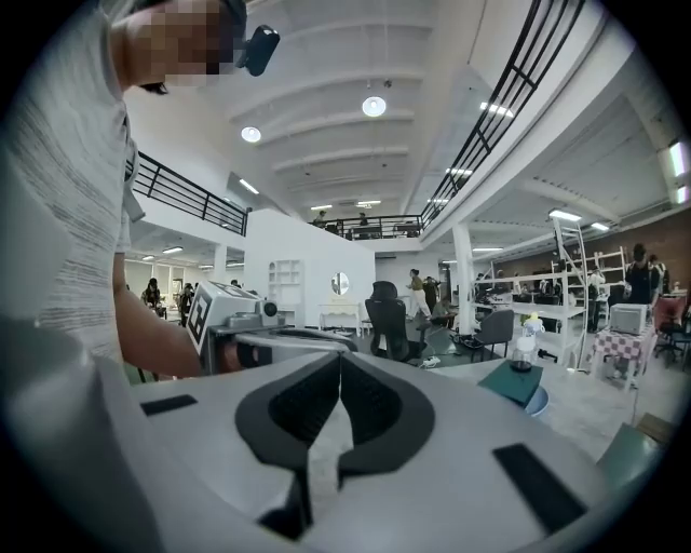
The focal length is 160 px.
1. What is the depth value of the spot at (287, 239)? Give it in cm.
437 cm
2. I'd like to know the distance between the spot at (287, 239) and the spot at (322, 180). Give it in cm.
320 cm
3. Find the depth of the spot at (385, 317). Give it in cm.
158 cm
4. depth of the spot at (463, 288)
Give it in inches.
114 in
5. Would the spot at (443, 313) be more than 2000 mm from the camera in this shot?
Yes
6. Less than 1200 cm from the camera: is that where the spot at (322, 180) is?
Yes
